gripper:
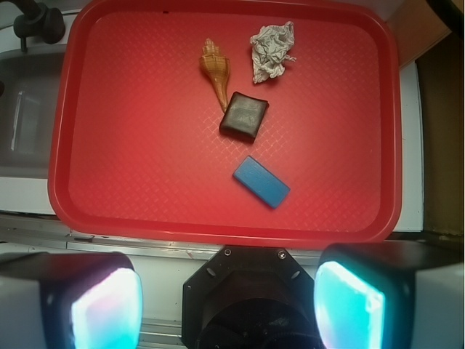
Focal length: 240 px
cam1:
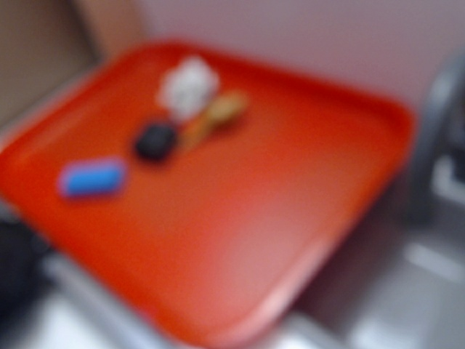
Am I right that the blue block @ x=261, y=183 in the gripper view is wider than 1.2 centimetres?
Yes

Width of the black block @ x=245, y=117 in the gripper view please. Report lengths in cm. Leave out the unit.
3.9

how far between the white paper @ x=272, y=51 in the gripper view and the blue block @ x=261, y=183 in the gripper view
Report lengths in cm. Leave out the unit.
14.8

